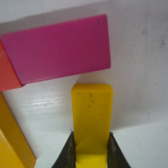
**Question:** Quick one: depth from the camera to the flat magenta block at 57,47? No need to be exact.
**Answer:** It's roughly 2 inches from the lens.

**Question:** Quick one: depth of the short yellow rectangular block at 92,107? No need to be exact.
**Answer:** It's roughly 3 inches from the lens.

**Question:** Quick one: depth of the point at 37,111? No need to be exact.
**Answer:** It's roughly 4 inches from the lens.

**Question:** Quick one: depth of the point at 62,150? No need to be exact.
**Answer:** It's roughly 3 inches from the lens.

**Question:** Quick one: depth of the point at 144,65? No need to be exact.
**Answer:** It's roughly 3 inches from the lens.

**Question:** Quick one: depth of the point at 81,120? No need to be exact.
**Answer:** It's roughly 3 inches from the lens.

